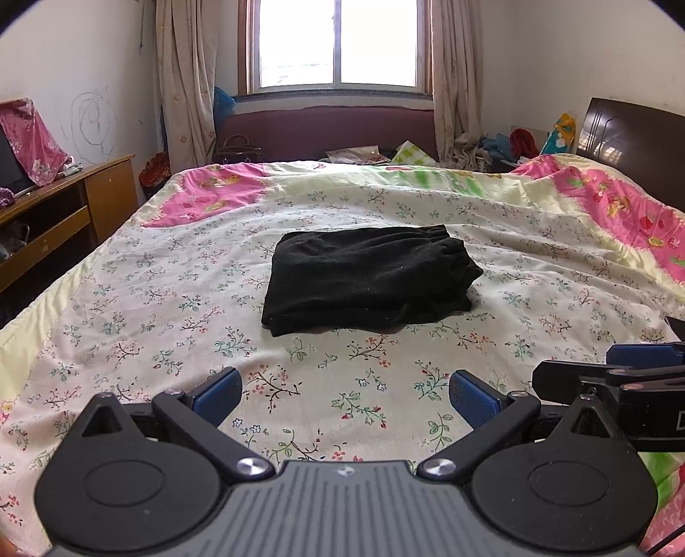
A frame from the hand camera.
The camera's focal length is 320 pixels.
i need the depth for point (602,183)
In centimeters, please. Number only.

89.9

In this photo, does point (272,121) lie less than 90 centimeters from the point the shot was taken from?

No

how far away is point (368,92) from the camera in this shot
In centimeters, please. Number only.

198.6

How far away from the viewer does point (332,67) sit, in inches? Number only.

75.7

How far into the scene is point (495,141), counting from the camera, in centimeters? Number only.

180.9

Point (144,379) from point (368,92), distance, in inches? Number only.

91.8

